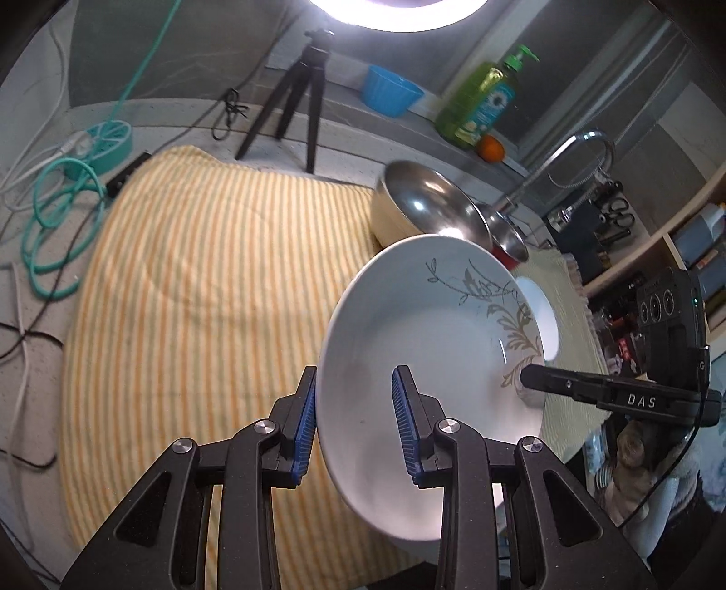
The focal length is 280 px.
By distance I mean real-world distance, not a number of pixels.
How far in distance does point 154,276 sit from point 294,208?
0.156m

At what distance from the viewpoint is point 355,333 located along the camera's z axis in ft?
0.422

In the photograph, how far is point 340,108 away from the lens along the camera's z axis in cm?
37.3

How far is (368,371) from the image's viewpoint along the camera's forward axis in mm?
136

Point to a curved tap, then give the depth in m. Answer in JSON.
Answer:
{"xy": [559, 151], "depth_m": 0.316}

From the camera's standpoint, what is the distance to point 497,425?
0.157 metres

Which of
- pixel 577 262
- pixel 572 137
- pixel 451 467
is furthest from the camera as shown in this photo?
pixel 577 262

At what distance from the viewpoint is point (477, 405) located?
0.526 ft

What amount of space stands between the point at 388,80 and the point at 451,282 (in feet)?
1.243

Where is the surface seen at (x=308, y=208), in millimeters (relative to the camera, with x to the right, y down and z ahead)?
(-54, -99, 286)

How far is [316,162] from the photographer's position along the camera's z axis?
0.392 meters

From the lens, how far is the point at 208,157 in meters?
0.274

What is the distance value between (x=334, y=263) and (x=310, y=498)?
0.202 metres

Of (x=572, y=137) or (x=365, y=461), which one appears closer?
(x=365, y=461)

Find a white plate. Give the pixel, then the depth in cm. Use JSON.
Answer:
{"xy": [421, 344], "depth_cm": 15.8}

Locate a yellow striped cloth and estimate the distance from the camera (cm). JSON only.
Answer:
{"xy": [195, 290], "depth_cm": 19.1}

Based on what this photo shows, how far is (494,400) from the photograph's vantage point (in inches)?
6.53

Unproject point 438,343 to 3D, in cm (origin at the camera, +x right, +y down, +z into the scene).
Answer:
(4.8, 2.6, 16.3)

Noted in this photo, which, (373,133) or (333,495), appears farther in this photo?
(373,133)

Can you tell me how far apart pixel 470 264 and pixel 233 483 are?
0.170 meters
